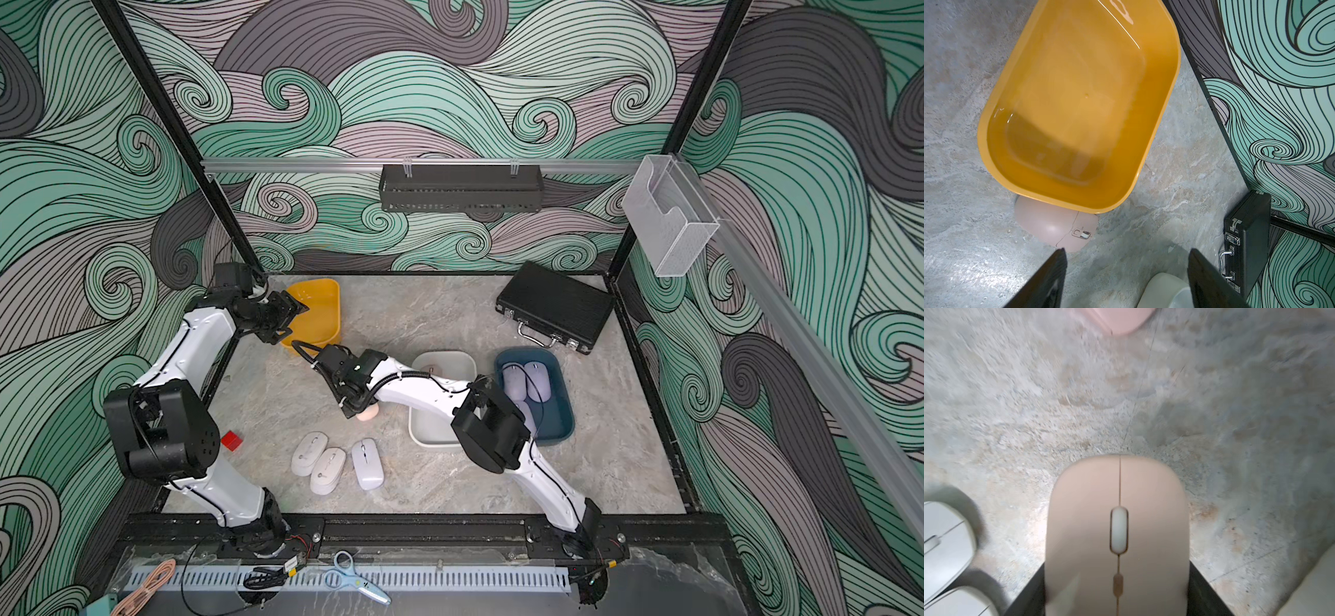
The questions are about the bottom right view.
Please tell me the depth of pixel [1100, 354] as seen from the camera. Use a full sentence.

As far as I can tell, pixel [1100, 354] is 5.5 in from the camera.

How far from the camera would you say pixel [1282, 423] is? Tell me briefly.

The distance from the camera to pixel [1282, 423] is 6.1 in.

Give me the direct distance from pixel [961, 596] to pixel [1207, 442]. Tell me briefly.

As the crow flies, pixel [961, 596] to pixel [1207, 442] is 8.1 in.

What's the z-distance of pixel [961, 596] from the camera? Use a full sentence.

In this image, the depth of pixel [961, 596] is roughly 5.3 in.

Say the depth of pixel [1207, 442]. Use a full sentence.

In this image, the depth of pixel [1207, 442] is roughly 6.0 in.

Estimate the real-world distance between pixel [1282, 423] and pixel [1094, 345]. Tell me briefly.

Pixel [1282, 423] and pixel [1094, 345] sit about 5.8 in from each other.

What distance separates pixel [1094, 345] from the camera? Use a full sentence.

The distance from the camera to pixel [1094, 345] comes out to 5.5 in.

Next, the distance between pixel [1100, 354] and pixel [1250, 342]. Use a full sentence.

Taking depth into account, pixel [1100, 354] and pixel [1250, 342] are 4.3 in apart.

